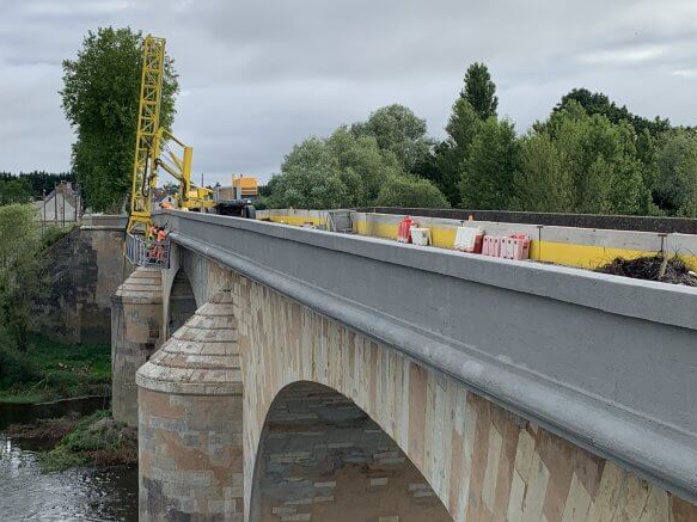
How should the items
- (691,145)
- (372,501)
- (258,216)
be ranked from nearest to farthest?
1. (372,501)
2. (258,216)
3. (691,145)

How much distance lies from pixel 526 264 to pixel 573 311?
44cm

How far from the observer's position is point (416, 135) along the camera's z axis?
58.4 m

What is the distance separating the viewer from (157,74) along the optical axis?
49355mm

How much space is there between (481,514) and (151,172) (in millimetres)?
36999

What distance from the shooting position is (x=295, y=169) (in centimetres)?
4913

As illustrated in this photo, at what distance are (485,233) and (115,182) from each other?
43219 millimetres

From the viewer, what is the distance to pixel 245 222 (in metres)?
12.8

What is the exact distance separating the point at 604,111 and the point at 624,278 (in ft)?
173

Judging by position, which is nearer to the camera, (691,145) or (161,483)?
(161,483)

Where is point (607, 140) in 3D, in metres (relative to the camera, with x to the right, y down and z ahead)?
(9.76, -4.55, 37.96)

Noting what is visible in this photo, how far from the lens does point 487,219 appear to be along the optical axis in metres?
16.0

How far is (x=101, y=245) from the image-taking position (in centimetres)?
4796

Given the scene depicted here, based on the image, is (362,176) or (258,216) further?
(362,176)

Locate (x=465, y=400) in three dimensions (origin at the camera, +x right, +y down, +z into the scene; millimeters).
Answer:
(630, 752, 5396)

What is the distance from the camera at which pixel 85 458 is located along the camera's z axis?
29619 mm

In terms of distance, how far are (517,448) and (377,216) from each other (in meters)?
15.2

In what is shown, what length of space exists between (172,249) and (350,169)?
23.5 metres

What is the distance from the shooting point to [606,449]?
3.68 m

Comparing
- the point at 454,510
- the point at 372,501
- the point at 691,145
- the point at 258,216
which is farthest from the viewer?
the point at 691,145

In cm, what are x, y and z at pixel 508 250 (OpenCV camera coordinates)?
(159, -11, 998)

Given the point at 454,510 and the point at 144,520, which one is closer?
the point at 454,510

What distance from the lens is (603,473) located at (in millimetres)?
4002
